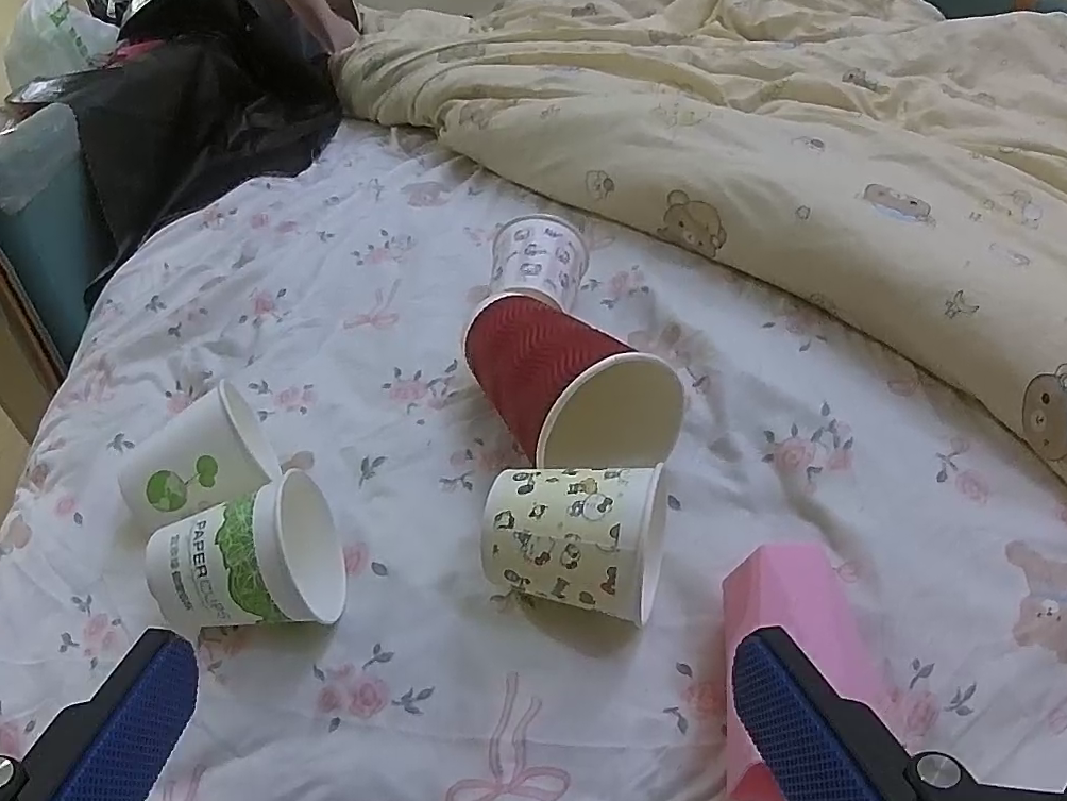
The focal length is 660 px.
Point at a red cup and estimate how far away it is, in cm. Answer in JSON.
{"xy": [575, 396], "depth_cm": 29.3}
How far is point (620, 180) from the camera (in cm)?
47.9
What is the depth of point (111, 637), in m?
0.316
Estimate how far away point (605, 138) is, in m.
0.497
